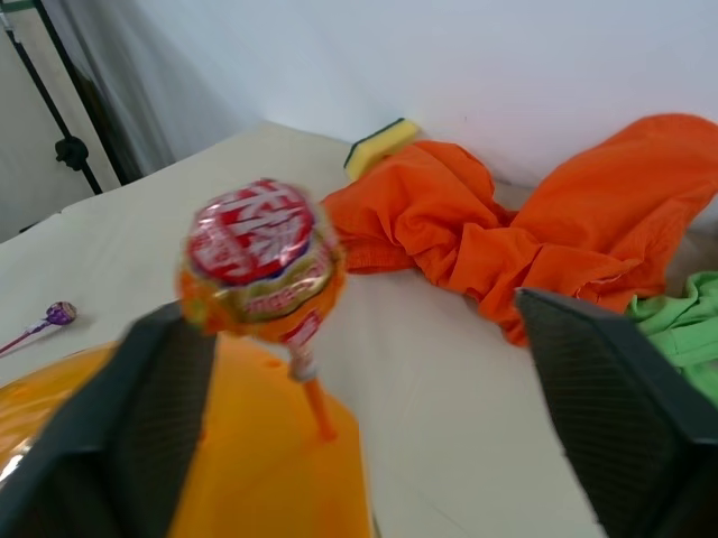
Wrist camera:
which is deeper the orange lollipop @ 261,265 or the surface at 531,172
=> The surface at 531,172 is further away.
What's the depth of the surface at 156,344 in this frame? Measure in inches.
=> 2.8in.
How far away does the surface at 266,261 sit from the point where this was shot? Measure in inches.
=> Roughly 2.7in.
Is the surface at 697,219 in front of the surface at 606,256, as seen from the camera?
=> No
Depth to the surface at 373,331, please. Measure in inches.
=> About 16.1in from the camera.
